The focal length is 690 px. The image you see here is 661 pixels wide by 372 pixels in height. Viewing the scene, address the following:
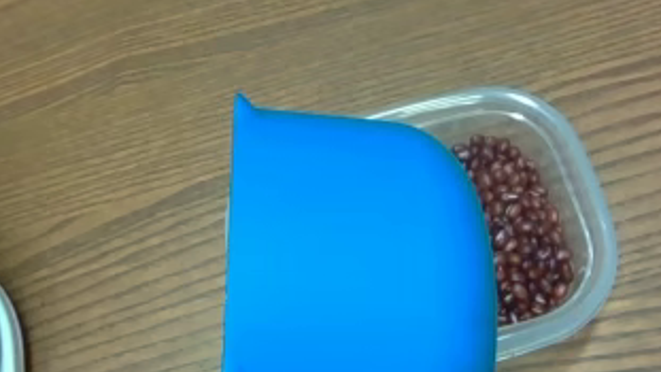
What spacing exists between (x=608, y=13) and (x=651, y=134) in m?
0.075

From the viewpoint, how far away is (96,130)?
429mm

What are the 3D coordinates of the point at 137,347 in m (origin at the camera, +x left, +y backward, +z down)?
(0.109, -0.374, 0.091)

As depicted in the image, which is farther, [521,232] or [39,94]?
[39,94]

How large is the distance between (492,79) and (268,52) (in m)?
0.133

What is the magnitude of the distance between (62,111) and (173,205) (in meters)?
0.108

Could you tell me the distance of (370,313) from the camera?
91 millimetres

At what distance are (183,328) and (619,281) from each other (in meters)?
0.225

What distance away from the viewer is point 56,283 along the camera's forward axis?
1.296ft

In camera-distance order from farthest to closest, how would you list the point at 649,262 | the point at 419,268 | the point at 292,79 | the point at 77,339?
the point at 292,79
the point at 77,339
the point at 649,262
the point at 419,268

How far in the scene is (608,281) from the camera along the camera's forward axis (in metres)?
0.282

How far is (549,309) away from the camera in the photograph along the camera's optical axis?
12.17 inches

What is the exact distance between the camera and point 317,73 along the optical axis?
420 mm

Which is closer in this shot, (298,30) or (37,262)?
(37,262)

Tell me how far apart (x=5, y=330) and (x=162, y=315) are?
0.089 metres

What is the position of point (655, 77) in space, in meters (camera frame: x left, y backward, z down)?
(-0.169, -0.389, -0.056)

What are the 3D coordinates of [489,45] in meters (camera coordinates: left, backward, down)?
(-0.088, -0.410, -0.079)

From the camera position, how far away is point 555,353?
34.5 cm

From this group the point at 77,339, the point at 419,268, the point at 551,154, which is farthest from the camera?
the point at 77,339

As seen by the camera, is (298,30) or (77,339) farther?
(298,30)

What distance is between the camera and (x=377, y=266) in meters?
0.094

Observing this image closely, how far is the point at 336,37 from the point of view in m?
0.427
